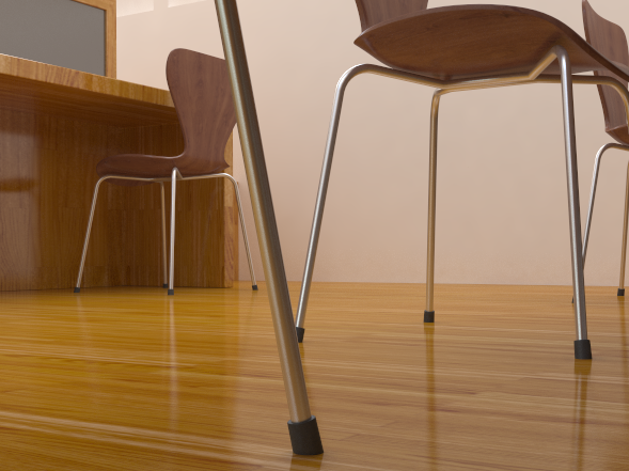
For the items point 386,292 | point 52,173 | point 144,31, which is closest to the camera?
point 386,292

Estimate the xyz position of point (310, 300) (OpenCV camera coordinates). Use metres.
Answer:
(-0.01, 0.16, 2.26)

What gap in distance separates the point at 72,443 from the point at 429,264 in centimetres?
103

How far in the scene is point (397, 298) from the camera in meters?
2.36

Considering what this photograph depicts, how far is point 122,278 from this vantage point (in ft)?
10.9

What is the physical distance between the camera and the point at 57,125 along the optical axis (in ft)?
10.1

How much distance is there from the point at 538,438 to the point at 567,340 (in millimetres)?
681

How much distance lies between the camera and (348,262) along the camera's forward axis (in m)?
3.72

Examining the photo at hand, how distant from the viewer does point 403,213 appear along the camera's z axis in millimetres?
3607

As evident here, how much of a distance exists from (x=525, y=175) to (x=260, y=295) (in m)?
1.26

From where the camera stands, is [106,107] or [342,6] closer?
[106,107]

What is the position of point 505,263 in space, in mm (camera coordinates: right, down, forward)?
(678, 99, 3397)

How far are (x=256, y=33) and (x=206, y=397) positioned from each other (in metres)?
3.37

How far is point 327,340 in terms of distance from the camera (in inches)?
48.5

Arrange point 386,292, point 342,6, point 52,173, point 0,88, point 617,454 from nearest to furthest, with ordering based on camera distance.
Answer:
point 617,454, point 0,88, point 386,292, point 52,173, point 342,6

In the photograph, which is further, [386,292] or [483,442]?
[386,292]

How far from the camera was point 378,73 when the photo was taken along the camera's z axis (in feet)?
4.14

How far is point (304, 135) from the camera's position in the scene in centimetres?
384

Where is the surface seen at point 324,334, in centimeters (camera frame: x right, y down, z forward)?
(1, 14, 131)

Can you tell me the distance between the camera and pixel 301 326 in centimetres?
120

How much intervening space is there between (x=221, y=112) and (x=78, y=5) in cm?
79

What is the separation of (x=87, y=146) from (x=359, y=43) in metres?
2.12
